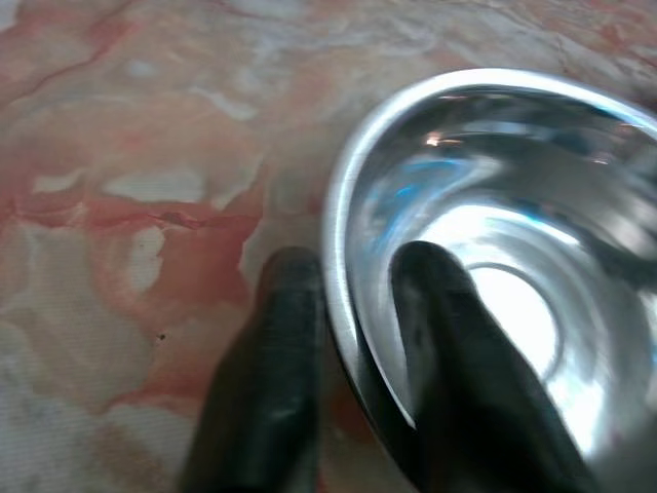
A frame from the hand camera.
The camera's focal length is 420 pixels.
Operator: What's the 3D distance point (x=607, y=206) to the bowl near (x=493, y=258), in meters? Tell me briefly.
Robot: About 0.044 m, straight-line.
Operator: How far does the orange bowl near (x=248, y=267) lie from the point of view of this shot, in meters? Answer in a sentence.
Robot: I don't see an orange bowl.
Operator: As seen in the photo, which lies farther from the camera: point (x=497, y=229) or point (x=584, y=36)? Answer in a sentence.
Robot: Point (x=584, y=36) is the more distant one.
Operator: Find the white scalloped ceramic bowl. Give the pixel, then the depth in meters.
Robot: I can't tell, because I don't see any white scalloped ceramic bowl.
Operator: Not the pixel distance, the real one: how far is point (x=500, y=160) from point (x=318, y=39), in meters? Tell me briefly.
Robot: Straight line: 0.129 m.
